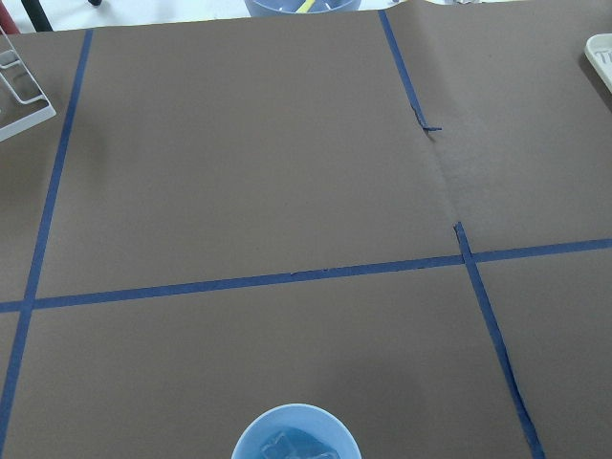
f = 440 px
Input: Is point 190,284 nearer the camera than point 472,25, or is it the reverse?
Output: Point 190,284.
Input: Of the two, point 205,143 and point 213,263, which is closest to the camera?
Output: Point 213,263.
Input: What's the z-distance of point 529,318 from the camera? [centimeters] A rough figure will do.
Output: 39 centimetres.
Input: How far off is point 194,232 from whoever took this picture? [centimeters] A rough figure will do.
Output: 43 centimetres.
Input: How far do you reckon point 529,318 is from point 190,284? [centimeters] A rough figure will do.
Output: 30 centimetres.
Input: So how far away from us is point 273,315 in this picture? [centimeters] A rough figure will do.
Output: 39 centimetres.
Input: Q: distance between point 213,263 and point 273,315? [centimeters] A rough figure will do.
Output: 8 centimetres.
